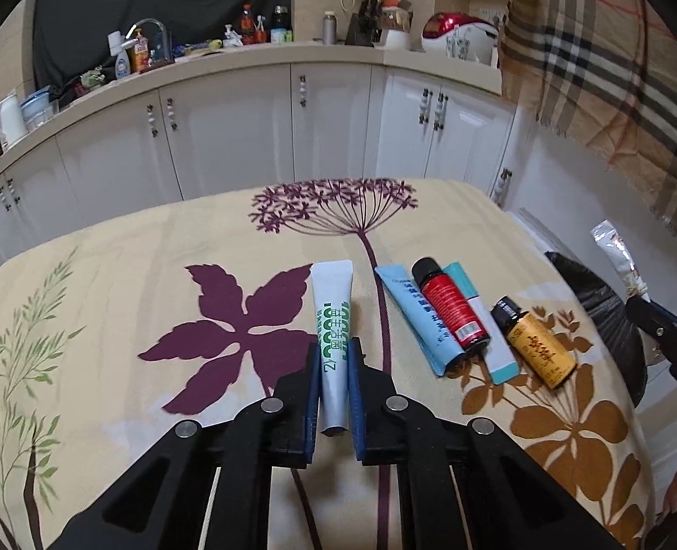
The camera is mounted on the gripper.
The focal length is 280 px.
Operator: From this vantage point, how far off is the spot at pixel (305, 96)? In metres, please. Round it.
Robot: roughly 0.82 metres
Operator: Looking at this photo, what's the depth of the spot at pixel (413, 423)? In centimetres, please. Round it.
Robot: roughly 7 centimetres
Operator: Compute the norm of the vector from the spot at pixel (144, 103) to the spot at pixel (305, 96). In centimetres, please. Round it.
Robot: roughly 55 centimetres
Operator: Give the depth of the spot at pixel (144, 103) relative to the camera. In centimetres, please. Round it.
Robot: roughly 60 centimetres
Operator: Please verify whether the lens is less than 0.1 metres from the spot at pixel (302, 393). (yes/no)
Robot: yes
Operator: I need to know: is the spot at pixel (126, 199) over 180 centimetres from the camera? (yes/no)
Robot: no
